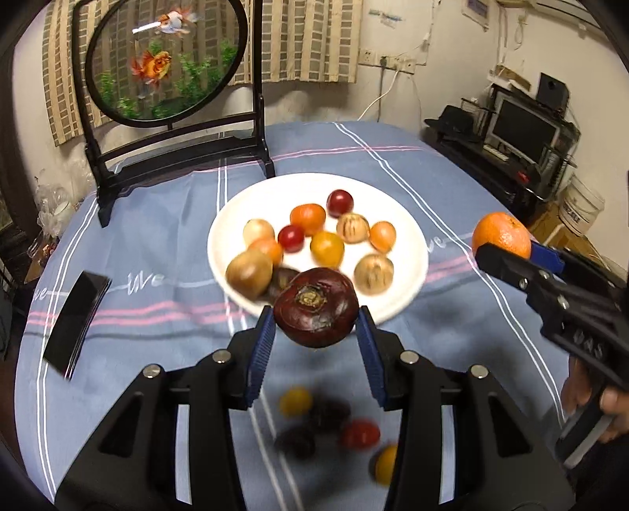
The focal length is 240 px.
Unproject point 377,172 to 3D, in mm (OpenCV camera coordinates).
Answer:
(116, -142, 422)

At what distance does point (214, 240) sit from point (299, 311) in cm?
18.2

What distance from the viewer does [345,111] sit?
104.0 centimetres

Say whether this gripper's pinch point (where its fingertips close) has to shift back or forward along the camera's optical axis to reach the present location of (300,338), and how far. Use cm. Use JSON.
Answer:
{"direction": "back", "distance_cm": 2.2}

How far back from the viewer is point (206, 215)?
1.093 ft

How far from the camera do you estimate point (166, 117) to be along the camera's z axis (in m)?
0.323

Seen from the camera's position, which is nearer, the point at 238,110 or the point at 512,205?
the point at 512,205

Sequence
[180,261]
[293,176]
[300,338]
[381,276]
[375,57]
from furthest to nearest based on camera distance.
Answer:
[375,57], [293,176], [180,261], [381,276], [300,338]

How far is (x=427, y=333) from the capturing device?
0.219m

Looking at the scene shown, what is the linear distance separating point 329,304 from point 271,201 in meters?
0.251

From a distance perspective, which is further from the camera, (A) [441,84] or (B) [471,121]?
(A) [441,84]

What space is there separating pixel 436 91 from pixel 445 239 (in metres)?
1.265

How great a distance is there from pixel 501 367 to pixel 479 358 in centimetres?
3.5

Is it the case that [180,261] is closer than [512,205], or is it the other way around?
[180,261]

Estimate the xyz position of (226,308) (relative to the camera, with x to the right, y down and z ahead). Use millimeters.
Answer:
(-90, 61, 232)

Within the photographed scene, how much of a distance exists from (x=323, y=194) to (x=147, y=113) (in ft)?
1.152

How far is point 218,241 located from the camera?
260 millimetres

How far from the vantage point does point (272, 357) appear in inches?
7.92

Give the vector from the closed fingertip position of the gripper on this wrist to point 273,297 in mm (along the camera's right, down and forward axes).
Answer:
(-37, 9, 85)

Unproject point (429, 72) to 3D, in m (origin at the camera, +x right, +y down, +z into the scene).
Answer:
(0.639, -0.979, 0.956)

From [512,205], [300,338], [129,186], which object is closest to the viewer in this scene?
[300,338]

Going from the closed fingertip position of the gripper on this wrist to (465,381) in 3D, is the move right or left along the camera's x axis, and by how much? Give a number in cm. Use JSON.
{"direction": "right", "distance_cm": 5.1}

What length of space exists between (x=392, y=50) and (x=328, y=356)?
1317 millimetres

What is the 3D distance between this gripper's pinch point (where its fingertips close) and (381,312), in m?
0.098

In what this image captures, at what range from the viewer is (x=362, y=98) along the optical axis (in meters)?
1.007

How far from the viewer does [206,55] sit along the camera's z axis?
10.94 inches

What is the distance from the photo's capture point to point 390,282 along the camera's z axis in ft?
0.766
